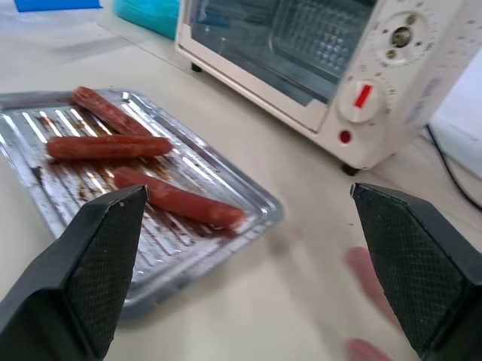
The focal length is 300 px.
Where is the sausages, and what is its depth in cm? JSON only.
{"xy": [178, 199], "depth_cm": 19.8}
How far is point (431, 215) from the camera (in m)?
0.070
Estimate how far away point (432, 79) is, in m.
0.269
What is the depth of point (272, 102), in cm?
35.7
